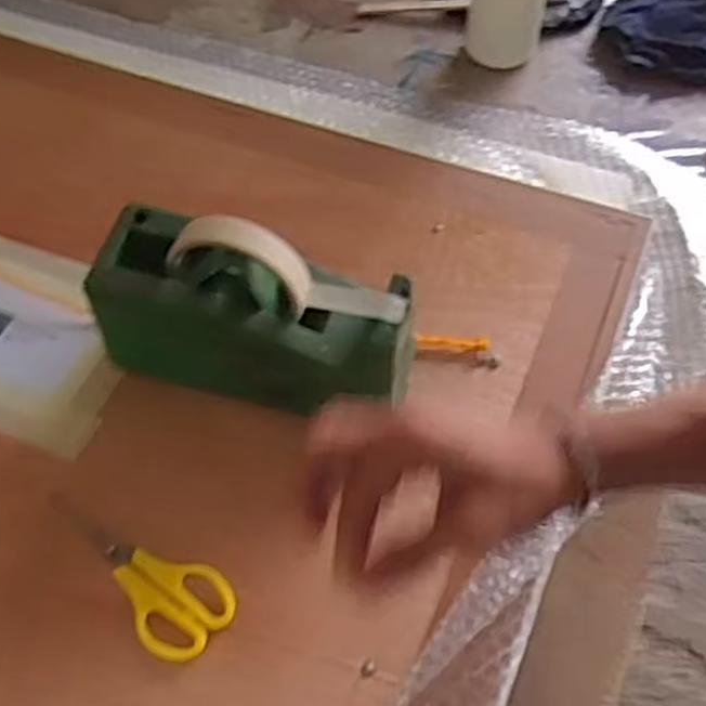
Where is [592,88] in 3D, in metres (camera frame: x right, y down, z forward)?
(0.231, -0.255, 0.852)

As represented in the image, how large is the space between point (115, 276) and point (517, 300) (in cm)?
29.4

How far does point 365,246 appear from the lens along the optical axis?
2.221ft

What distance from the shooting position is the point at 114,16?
0.927 meters

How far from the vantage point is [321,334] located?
1.777 feet

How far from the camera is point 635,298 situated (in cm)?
65.8

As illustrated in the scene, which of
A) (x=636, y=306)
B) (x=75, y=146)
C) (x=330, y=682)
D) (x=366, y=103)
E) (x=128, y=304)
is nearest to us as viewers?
(x=330, y=682)

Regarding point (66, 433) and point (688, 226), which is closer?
point (66, 433)

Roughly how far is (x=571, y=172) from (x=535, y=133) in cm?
5.6

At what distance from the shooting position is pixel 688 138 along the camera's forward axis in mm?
814

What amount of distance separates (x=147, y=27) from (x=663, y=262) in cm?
57.4

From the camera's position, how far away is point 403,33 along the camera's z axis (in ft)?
2.994

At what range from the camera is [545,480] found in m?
0.372

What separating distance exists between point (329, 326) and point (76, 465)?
19.4 centimetres

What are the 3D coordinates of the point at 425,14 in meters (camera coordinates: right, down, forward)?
(0.076, -0.358, 0.929)

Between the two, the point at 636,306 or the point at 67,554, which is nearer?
the point at 67,554

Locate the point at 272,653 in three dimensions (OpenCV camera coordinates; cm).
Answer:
(-4.7, 17.5, 49.5)

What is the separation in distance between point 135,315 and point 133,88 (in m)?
0.321

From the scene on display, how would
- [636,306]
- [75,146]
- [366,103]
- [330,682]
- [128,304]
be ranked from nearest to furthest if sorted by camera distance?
[330,682] → [128,304] → [636,306] → [75,146] → [366,103]

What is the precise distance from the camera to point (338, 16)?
0.929 meters

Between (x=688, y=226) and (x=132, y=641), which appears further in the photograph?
(x=688, y=226)

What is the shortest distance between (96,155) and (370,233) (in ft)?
0.815

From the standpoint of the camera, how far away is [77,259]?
674mm
